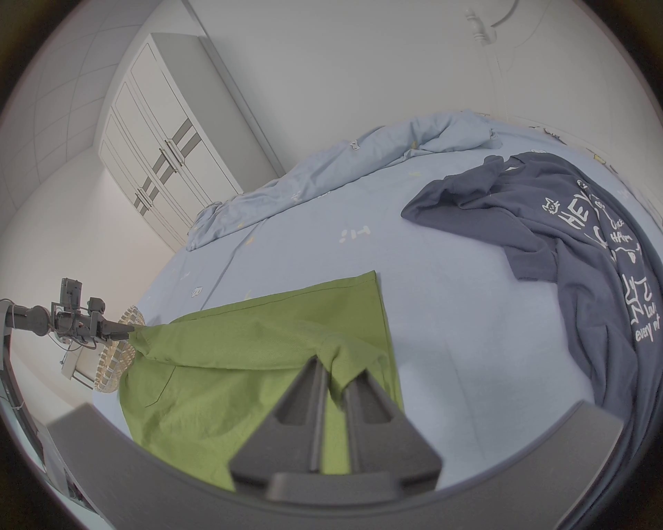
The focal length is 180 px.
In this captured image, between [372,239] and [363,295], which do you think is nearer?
[363,295]

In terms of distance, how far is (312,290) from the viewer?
22.3cm

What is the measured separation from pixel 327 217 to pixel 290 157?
1.34 m

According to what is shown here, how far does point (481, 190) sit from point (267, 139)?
1.62 metres

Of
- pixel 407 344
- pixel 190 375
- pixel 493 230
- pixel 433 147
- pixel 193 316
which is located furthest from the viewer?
pixel 433 147

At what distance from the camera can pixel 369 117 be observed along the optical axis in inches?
40.89

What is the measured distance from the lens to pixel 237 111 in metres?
1.05

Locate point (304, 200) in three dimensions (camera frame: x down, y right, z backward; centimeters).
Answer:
(-18.3, -7.6, -48.9)

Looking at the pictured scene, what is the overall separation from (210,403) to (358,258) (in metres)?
0.25

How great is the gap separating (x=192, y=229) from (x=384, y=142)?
3.447 ft

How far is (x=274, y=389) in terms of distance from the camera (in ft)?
0.45

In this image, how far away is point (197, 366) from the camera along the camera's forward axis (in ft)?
0.59

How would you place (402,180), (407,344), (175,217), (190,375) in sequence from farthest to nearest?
1. (175,217)
2. (402,180)
3. (190,375)
4. (407,344)

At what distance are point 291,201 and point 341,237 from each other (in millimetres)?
288

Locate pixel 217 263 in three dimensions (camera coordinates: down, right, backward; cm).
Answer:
(-0.4, -31.6, -44.7)

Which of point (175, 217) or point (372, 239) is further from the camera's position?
point (175, 217)

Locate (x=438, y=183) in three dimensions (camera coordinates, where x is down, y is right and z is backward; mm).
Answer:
(-106, 139, -199)

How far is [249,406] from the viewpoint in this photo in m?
0.13

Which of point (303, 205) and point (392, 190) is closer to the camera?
point (392, 190)

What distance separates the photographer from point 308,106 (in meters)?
1.04

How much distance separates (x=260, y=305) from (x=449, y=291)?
0.23 metres

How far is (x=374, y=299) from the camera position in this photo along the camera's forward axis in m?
0.18

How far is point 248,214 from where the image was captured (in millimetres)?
584
